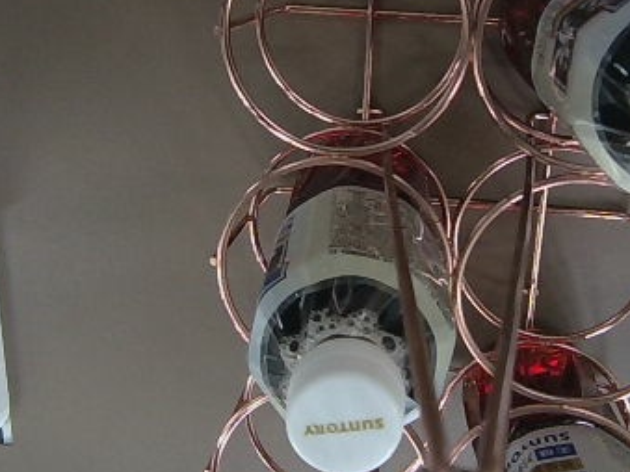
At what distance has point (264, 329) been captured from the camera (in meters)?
0.286

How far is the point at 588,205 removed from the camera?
0.411 meters

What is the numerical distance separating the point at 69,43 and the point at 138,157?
6.5 centimetres

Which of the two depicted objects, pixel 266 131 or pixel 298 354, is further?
pixel 266 131

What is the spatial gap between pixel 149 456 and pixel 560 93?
323mm

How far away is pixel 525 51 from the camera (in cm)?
35.0

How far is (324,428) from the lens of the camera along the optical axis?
0.243 meters

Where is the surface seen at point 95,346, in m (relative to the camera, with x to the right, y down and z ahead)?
(-0.118, 0.059, 0.477)

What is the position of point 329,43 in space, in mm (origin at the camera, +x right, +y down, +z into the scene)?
(7, -92, 406)

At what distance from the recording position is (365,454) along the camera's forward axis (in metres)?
0.243

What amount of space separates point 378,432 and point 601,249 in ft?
0.717

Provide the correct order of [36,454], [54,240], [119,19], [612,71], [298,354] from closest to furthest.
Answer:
[612,71] → [298,354] → [119,19] → [54,240] → [36,454]

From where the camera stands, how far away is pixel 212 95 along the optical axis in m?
0.424

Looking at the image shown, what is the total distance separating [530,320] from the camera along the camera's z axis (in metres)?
0.430

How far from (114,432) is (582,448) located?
26.1cm

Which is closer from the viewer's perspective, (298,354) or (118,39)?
(298,354)

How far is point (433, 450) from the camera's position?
0.216m

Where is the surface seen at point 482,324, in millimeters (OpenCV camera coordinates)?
(84, 44, 438)

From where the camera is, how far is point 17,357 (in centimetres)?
48.7

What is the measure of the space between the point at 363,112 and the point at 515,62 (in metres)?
0.077

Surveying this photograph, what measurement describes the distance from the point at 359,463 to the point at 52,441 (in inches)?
12.00

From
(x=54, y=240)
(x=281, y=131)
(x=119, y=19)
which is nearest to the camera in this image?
(x=281, y=131)

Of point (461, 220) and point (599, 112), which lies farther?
point (461, 220)
